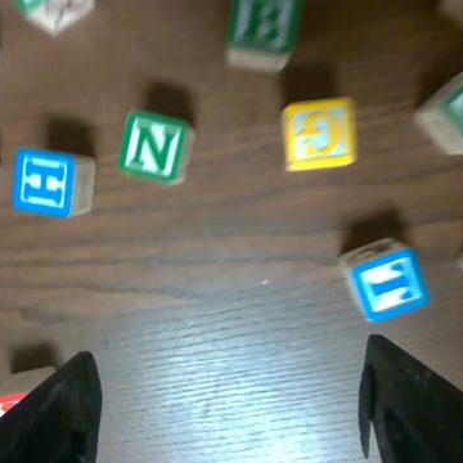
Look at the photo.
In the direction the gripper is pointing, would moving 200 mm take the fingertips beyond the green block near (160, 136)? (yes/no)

yes

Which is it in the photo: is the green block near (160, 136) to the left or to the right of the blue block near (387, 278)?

left

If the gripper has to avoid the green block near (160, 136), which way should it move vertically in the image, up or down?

down

